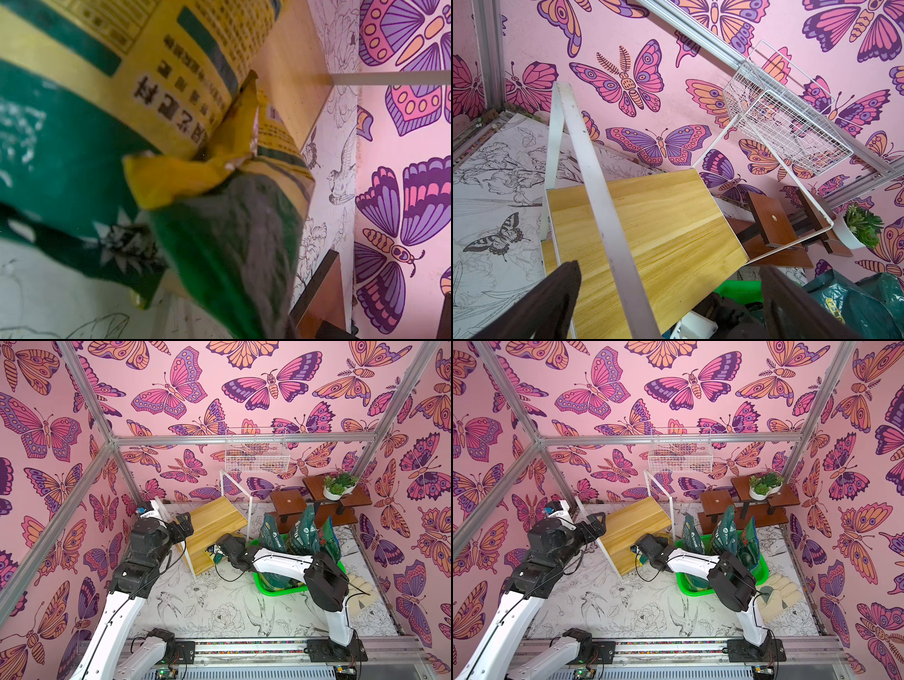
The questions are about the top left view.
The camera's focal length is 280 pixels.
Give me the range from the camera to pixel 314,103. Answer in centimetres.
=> Roughly 22.6 centimetres from the viewpoint.
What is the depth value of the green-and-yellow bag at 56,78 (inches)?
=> The depth is 2.8 inches.
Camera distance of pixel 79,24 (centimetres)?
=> Maybe 6.9 centimetres.
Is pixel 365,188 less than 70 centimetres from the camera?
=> yes
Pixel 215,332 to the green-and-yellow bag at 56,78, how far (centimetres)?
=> I'd say 22.3 centimetres.
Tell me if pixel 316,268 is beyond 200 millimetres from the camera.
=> yes
